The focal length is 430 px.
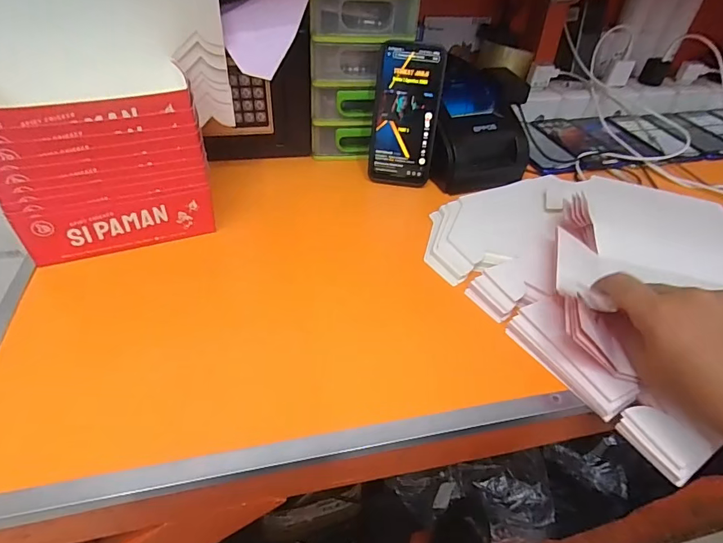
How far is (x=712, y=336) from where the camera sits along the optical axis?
0.283m

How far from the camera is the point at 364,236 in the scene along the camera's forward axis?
592 mm

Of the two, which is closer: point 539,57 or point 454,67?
point 454,67

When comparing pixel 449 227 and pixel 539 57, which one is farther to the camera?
pixel 539 57

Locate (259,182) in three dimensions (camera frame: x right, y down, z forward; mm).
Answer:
(-137, -119, 577)

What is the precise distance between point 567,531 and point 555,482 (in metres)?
0.098

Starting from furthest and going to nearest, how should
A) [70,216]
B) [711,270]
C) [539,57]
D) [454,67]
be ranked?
[539,57] → [454,67] → [711,270] → [70,216]

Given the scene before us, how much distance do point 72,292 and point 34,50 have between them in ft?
0.782

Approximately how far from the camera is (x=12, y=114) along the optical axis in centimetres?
33.7

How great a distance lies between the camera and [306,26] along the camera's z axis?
20.25 inches

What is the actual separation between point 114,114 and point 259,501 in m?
0.347

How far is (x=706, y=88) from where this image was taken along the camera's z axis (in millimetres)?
834

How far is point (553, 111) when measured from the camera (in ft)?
2.463

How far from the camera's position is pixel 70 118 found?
35.6 cm

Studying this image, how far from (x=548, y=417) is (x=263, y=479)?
0.242 m

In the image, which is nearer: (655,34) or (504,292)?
(504,292)

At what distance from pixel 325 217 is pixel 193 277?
0.190 meters

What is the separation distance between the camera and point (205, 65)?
48.4 cm

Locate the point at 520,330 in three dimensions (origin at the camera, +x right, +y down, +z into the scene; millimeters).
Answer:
(148, 55, 396)

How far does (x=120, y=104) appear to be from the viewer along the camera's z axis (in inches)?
14.44

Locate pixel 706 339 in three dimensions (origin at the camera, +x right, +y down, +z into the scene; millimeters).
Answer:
(229, 45, 284)

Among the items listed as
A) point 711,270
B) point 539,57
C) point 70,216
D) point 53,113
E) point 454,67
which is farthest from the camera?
point 539,57
